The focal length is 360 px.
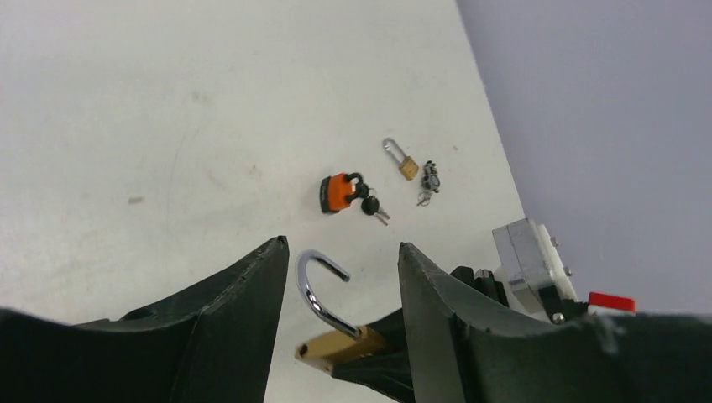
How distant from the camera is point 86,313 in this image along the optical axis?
11.57 inches

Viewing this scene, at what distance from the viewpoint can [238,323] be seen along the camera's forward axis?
90mm

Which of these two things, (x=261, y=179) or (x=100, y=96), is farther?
(x=261, y=179)

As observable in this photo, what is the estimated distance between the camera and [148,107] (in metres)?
0.354

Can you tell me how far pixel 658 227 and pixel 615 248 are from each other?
0.086 meters

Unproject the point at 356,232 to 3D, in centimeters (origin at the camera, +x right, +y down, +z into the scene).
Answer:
(0.3, 3.6, 48.8)

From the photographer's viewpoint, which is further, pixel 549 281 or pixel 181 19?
pixel 181 19

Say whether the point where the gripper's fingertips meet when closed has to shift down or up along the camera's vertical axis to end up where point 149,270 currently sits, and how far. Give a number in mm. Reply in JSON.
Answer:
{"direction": "down", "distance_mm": 42}

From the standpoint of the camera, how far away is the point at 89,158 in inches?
12.42

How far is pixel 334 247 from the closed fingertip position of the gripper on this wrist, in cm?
31.6

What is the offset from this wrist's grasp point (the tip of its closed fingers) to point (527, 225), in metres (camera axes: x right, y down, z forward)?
(0.104, -0.006, 0.057)

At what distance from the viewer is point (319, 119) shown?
48.6cm

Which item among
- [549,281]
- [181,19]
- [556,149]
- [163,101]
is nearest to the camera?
[549,281]

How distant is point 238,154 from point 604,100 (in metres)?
0.689

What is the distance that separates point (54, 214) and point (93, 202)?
2.8 cm

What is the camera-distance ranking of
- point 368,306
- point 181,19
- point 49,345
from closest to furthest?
point 49,345 < point 181,19 < point 368,306

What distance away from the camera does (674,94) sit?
2.023ft

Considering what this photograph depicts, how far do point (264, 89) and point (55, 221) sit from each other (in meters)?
0.253

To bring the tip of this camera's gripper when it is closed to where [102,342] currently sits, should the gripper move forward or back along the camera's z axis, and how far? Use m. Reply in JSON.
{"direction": "back", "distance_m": 0.105}

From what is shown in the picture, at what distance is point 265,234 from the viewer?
15.99 inches

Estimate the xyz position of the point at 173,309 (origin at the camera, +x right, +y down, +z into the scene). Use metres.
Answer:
(-0.039, 0.022, 0.077)

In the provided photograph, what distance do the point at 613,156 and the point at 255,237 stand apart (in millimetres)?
696

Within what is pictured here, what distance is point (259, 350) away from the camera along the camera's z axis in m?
0.109

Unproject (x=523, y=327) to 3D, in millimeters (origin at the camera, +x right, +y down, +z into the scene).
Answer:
(30, 21, 64)

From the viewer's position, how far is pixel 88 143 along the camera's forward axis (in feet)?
1.040

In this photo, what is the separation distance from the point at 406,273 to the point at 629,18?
781 mm
